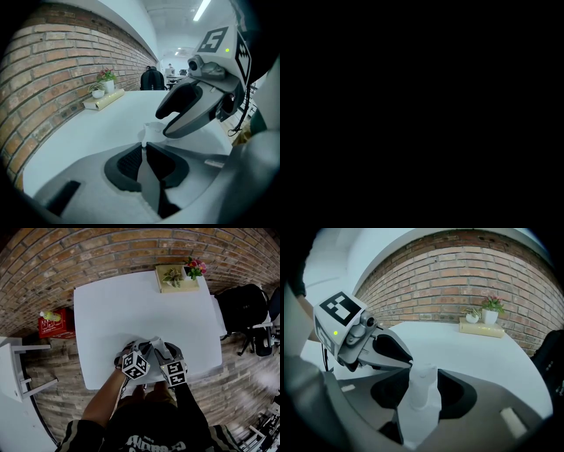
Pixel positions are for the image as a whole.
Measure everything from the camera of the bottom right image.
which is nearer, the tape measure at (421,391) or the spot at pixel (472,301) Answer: the tape measure at (421,391)
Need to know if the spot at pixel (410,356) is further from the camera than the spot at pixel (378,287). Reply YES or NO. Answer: NO
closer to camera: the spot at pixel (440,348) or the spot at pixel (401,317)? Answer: the spot at pixel (440,348)
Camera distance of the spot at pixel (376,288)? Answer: about 58.9cm
